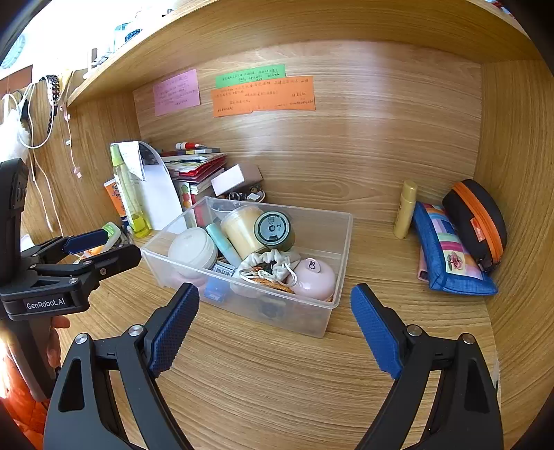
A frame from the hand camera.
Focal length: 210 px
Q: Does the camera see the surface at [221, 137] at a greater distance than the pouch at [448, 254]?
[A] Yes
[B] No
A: [A] Yes
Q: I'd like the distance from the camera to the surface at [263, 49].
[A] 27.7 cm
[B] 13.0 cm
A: [A] 27.7 cm
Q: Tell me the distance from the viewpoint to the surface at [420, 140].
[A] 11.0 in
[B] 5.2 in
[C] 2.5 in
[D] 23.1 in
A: [A] 11.0 in
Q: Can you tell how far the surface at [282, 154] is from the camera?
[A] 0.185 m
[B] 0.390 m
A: [B] 0.390 m
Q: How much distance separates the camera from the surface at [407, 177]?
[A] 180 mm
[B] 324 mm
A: [B] 324 mm
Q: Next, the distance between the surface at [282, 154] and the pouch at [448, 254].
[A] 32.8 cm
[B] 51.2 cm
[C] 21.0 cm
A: [A] 32.8 cm
